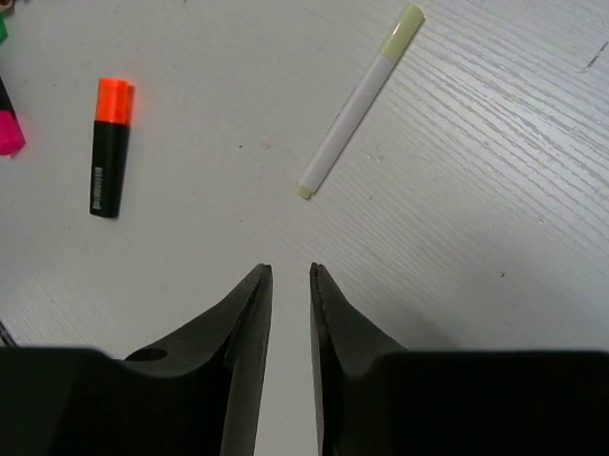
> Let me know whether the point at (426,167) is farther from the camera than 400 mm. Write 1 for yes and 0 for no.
0
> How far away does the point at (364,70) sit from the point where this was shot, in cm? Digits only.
25.7
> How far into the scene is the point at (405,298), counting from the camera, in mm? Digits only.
249
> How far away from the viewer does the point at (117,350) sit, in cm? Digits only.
35.2
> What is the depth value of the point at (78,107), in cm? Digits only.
36.8
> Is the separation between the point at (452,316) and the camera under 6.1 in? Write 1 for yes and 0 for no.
0
